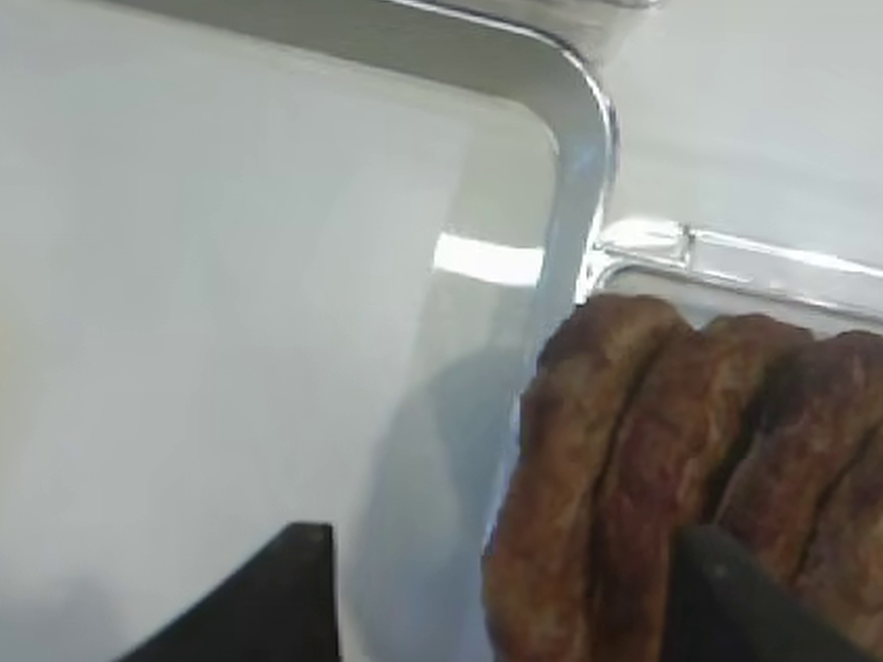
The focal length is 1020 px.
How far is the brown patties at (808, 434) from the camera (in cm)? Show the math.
Real size ≈ 2.3 cm
Edge pixels: (759, 400), (851, 465)
Apparent size = sqrt((851 - 759)^2 + (465 - 400)^2) = 113 px
Distance from the camera = focal length * real size / apparent size = 1020 * 2.3 / 113 = 20.8 cm
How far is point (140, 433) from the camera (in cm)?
25.3
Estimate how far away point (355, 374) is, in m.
0.258
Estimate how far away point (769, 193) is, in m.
0.272
